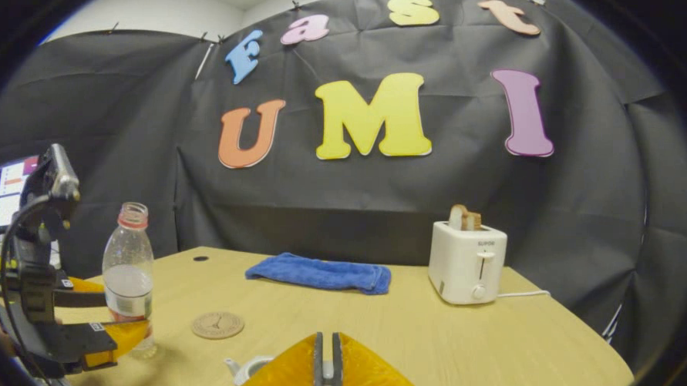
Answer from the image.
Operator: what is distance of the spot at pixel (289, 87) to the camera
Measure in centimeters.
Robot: 89.2 centimeters
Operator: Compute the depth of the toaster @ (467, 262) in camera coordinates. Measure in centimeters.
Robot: 39.6 centimeters
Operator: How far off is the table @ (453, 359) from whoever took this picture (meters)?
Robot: 0.230 meters
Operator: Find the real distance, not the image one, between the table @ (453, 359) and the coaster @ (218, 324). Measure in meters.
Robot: 0.365 meters
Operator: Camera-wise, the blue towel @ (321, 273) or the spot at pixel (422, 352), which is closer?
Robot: the spot at pixel (422, 352)
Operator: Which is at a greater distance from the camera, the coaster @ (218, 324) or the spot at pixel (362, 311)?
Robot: the spot at pixel (362, 311)
